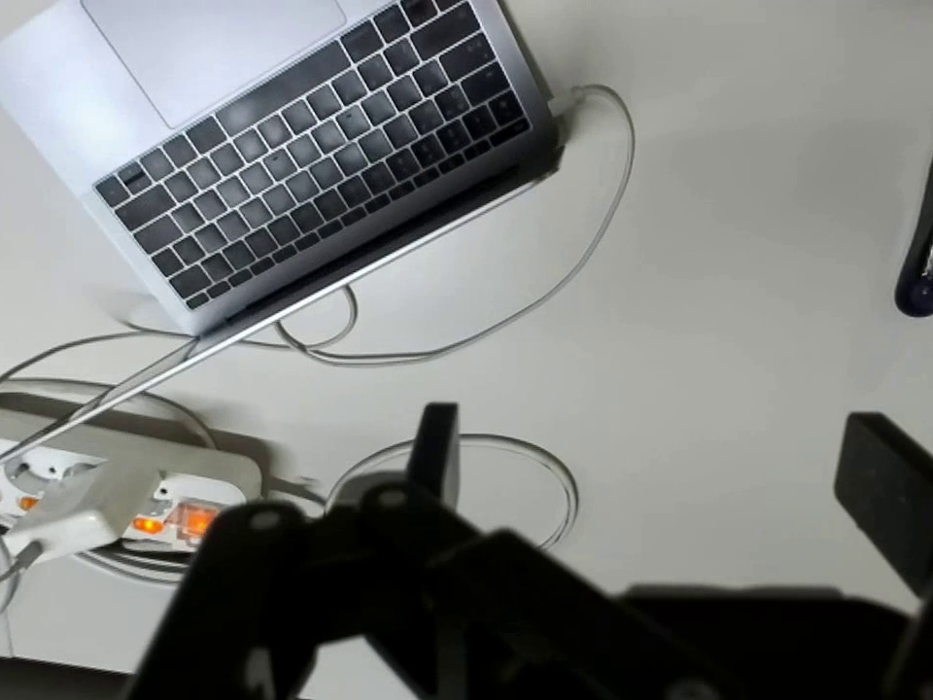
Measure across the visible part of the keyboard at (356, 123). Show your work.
True size ≈ 27.5 cm
Opposite edges: (139, 243), (492, 49)
Apparent size = √((492 − 139)² + (243 − 49)²) = 403 px
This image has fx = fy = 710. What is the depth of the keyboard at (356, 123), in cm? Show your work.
Depth = focal length × true size ÷ apparent size = 710 × 27.5 ÷ 403 = 48.4 cm
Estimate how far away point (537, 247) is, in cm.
50.3
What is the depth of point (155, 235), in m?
0.491
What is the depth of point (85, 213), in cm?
49.1
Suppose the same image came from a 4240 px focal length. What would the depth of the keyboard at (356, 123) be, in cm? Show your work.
Depth = focal length × true size ÷ apparent size = 4240 × 27.5 ÷ 403 = 289.3 cm
